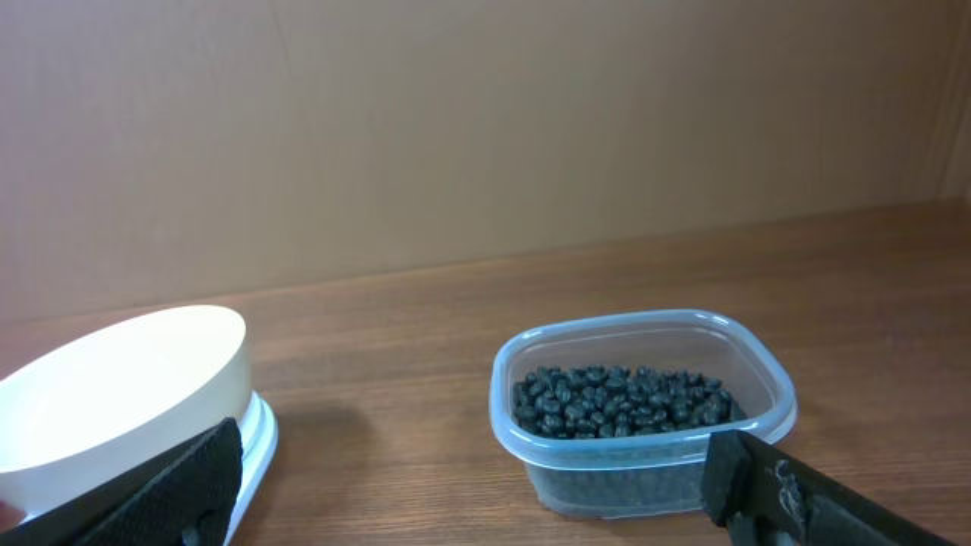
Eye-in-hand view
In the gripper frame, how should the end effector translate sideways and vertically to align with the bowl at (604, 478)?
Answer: right by 6.4 centimetres / down by 13.3 centimetres
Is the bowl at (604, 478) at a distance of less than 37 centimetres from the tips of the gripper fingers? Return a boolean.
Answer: true
